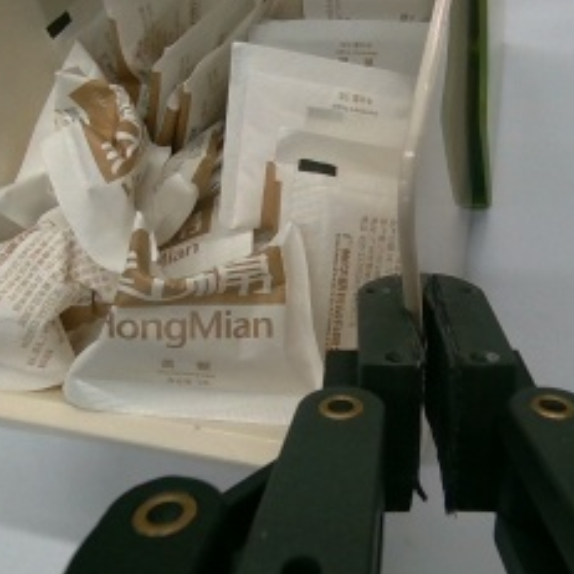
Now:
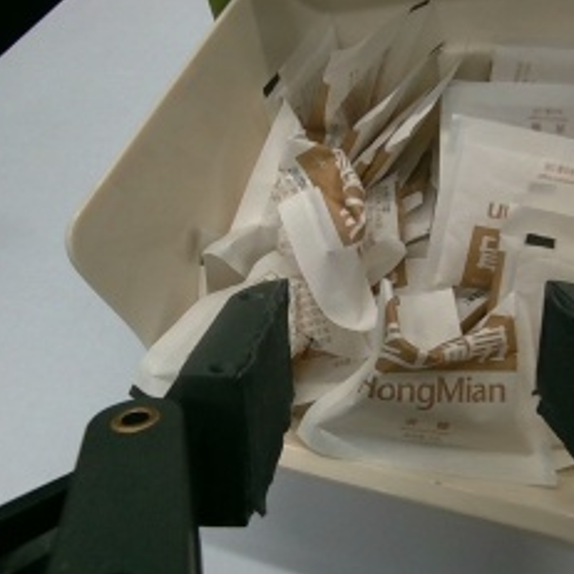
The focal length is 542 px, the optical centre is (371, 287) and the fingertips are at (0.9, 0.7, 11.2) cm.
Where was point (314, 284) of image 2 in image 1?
[78, 226]
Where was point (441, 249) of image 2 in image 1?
[235, 189]
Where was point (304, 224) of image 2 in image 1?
[65, 161]
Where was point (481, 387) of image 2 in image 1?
[243, 322]
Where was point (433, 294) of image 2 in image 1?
[232, 239]
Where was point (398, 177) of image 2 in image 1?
[217, 126]
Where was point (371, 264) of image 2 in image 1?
[164, 210]
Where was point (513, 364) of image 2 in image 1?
[281, 296]
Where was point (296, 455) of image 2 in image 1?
[53, 411]
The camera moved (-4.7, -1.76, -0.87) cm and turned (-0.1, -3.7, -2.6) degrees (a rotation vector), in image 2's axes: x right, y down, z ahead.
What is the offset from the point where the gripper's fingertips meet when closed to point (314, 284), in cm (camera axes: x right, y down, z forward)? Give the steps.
Match in image 1: (78, 226)
Lens distortion: small
With the camera's turn undone = (78, 226) rotated by (0.1, 3.7, 2.6) degrees = (125, 215)
Shift in x = 125 - 314 = -189 px
Pixels from centre = 125 - 371 = -246 px
Depth = (focal length × move right - pixels from centre × move ahead) / shift = (542 × (-4.7) - (-246) × (-0.87)) / (-189) = (-2547.4 - 214.02) / (-189) = -2761.42 / (-189) = 14.6 cm
Right of the camera = (x - centre x) × depth / focal length = (314 - 371) × 14.6 / 542 = -1.5 cm
Down from the camera = (y - centre y) × depth / focal length = (284 - 287) × 14.6 / 542 = -0.1 cm
From the fingertips = (right, down, depth) - fingertips = (-1.5, -0.1, 14.6) - (0.9, 0.7, 11.2) = (-2.4, -0.8, 3.4) cm
Between the fingers? no
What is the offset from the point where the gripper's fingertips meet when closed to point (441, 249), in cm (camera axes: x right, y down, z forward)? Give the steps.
Match in image 1: (235, 189)
Lens distortion: small
With the camera's turn undone = (235, 189) rotated by (0.1, 3.7, 2.6) degrees = (276, 184)
Shift in x = 276 - 441 = -165 px
Pixels from centre = 276 - 371 = -95 px
Depth = (focal length × move right - pixels from centre × move ahead) / shift = (542 × (-4.7) - (-95) × (-0.87)) / (-165) = (-2547.4 - 82.65) / (-165) = -2630.05 / (-165) = 15.9 cm
Right of the camera = (x - centre x) × depth / focal length = (441 - 371) × 15.9 / 542 = 2.1 cm
Down from the camera = (y - centre y) × depth / focal length = (249 - 287) × 15.9 / 542 = -1.1 cm
From the fingertips = (right, down, depth) - fingertips = (2.1, -1.1, 15.9) - (0.9, 0.7, 11.2) = (1.2, -1.8, 4.7) cm
Between the fingers? no
